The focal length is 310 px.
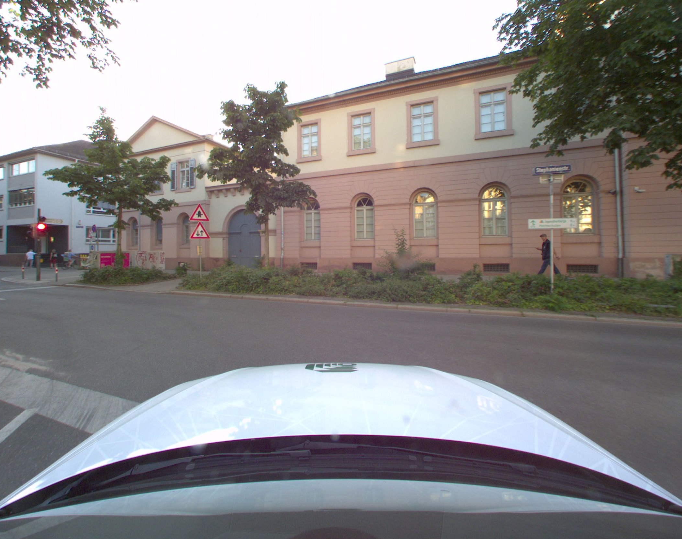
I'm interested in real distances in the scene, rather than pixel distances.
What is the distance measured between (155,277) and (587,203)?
20.3m

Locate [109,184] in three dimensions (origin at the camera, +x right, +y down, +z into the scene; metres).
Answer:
(-12.22, -4.44, 15.65)

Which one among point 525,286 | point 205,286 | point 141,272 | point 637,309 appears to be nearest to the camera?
point 637,309

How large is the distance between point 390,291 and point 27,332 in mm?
8397

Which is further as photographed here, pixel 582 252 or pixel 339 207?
pixel 339 207

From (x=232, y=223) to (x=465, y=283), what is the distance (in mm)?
15227

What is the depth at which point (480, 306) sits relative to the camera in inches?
335

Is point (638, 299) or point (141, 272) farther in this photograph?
point (141, 272)

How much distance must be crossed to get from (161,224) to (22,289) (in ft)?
29.3

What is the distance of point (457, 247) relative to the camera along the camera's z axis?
14676 millimetres

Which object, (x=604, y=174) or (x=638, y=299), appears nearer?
(x=638, y=299)

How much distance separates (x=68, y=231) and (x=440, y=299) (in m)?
36.4

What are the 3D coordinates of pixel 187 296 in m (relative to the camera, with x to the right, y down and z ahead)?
(-5.84, 0.98, 11.69)

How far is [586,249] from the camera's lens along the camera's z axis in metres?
13.2

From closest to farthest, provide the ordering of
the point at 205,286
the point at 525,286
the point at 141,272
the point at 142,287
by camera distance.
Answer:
the point at 525,286 → the point at 205,286 → the point at 142,287 → the point at 141,272

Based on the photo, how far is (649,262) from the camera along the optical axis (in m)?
11.9

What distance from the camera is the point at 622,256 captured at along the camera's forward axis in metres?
12.5

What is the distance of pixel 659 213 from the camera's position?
38.4ft

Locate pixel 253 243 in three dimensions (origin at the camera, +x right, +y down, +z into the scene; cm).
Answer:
(-561, -163, 1953)

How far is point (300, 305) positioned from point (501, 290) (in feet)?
18.9

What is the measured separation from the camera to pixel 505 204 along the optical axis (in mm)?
14329

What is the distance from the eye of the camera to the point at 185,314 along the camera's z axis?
7.63 meters

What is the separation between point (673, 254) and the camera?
11.7 meters
